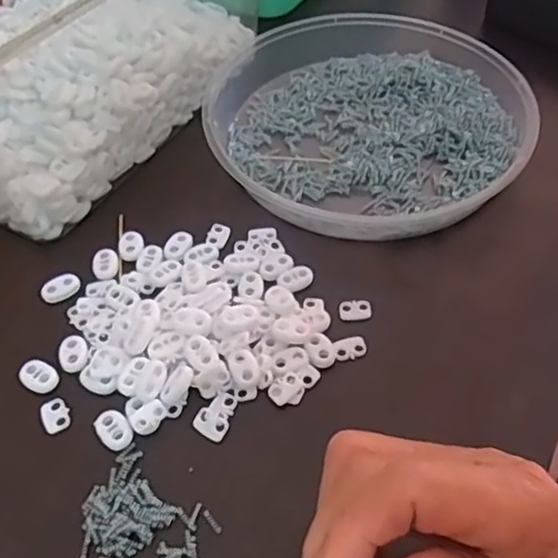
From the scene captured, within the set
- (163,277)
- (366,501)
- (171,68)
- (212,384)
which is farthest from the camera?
(171,68)

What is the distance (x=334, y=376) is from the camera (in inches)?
13.86

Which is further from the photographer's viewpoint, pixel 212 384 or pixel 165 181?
pixel 165 181

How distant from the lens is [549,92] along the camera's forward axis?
0.56m

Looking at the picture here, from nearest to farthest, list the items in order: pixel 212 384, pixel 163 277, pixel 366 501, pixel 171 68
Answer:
pixel 366 501 → pixel 212 384 → pixel 163 277 → pixel 171 68

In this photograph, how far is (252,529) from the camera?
0.30 m

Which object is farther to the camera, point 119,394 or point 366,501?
point 119,394

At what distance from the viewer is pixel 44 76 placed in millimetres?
445

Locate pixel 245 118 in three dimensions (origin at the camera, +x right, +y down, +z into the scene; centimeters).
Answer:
(-2.5, -12.6, 49.0)

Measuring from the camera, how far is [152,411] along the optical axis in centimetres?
33.9

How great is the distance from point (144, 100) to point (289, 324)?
19.5cm

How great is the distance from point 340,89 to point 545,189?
181 mm

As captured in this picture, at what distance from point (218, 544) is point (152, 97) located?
0.966 feet

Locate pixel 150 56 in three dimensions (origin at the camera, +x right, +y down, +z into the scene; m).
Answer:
(-0.091, -0.160, 0.452)

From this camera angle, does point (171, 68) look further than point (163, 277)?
Yes

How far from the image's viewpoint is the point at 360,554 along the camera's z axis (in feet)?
0.65

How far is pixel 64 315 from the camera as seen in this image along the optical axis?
1.271ft

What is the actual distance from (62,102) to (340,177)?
192mm

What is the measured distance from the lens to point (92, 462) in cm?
33.0

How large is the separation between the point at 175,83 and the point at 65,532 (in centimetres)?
30.3

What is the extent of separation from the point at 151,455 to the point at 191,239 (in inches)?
5.63

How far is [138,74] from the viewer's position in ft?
1.45

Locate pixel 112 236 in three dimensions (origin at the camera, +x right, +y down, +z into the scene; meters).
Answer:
(-0.108, -0.029, 0.422)
